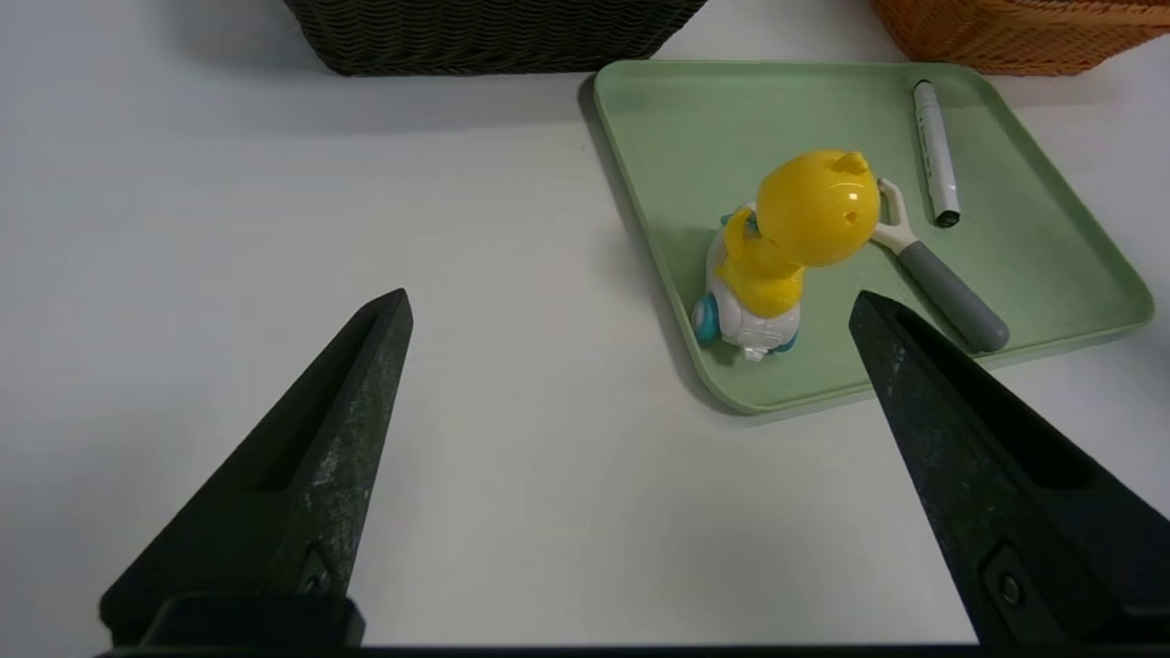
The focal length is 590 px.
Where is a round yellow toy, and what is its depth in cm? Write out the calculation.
Location: (793, 231)
Opposite edges: (720, 333), (851, 151)
Size in the image = sqrt((851 - 720)**2 + (333 - 151)**2) = 224 px
True size ~ 10.8 cm
Depth = focal length * true size / size in the image = 590 * 10.8 / 224 = 28.4 cm
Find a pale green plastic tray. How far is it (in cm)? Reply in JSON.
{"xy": [708, 122], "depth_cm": 42.6}
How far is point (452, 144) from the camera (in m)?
0.365
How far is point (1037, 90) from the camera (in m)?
0.562
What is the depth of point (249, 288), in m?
0.293
